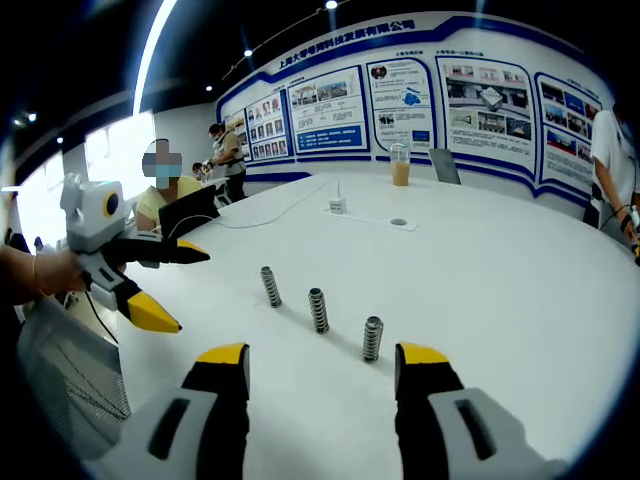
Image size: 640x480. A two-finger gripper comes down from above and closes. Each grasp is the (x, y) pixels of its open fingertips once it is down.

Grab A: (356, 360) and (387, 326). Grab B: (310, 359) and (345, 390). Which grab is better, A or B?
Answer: A

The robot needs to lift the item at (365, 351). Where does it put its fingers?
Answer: [[356, 332], [388, 353]]

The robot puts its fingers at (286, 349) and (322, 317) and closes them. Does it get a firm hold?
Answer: No

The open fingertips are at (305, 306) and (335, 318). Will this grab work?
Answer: Yes

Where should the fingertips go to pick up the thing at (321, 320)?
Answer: [[302, 316], [335, 310]]

